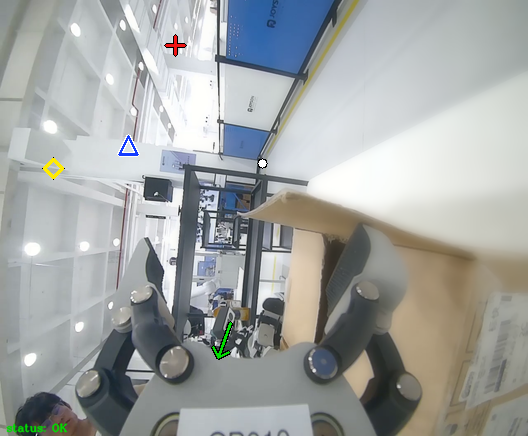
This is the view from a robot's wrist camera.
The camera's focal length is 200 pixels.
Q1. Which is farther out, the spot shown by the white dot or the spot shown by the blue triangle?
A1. spot shown by the white dot

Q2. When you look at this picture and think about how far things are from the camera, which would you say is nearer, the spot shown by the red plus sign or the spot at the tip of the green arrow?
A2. spot at the tip of the green arrow

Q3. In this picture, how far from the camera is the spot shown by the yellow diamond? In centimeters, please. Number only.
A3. 306

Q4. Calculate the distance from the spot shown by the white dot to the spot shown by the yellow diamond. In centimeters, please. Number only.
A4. 372

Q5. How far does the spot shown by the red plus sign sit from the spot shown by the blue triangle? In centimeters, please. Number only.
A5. 337

